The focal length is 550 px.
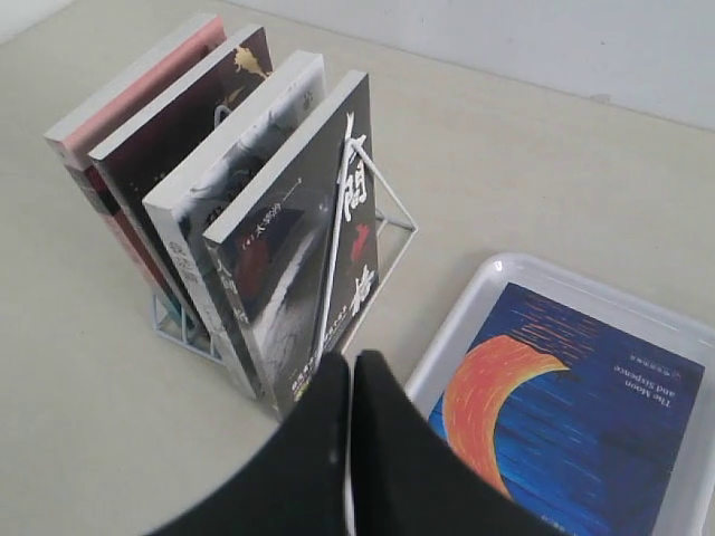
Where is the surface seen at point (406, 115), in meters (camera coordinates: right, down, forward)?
(0.060, -0.153, 0.647)

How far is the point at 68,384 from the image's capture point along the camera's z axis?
46.3 centimetres

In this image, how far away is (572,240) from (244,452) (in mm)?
331

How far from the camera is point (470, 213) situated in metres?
0.535

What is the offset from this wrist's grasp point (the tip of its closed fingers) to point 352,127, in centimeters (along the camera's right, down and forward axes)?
(-0.1, -10.2, 20.8)

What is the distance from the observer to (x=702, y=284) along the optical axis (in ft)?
1.485

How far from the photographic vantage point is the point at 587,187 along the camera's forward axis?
53.9cm

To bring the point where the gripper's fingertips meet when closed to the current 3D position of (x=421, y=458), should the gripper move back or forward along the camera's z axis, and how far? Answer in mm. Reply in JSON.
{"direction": "back", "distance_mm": 43}

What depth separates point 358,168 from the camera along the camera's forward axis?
0.358 meters

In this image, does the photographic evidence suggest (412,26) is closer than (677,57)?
No

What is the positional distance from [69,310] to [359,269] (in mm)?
282

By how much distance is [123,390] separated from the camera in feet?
1.489

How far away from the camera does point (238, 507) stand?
64 millimetres

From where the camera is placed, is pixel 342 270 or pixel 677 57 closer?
pixel 342 270

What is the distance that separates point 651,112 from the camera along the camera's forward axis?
0.591 m

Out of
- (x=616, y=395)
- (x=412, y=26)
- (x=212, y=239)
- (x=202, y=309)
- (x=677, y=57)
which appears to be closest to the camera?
(x=212, y=239)

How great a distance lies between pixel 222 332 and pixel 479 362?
0.633 ft

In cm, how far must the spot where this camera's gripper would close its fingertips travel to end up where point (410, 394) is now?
30.6

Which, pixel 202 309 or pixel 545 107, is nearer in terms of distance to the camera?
pixel 202 309

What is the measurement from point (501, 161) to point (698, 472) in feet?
1.080

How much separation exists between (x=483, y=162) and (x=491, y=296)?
0.176m

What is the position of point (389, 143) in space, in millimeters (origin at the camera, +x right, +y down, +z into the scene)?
(38, -115, 618)

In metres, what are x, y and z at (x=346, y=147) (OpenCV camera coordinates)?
(-0.005, -0.058, 0.328)

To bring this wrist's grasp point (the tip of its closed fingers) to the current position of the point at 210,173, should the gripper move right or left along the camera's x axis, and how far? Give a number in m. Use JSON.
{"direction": "left", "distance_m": 0.073}

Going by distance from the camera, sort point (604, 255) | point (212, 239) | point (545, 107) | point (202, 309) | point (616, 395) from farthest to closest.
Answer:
point (545, 107) → point (604, 255) → point (616, 395) → point (202, 309) → point (212, 239)

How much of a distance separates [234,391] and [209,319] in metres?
0.114

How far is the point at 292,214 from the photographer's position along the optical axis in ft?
0.991
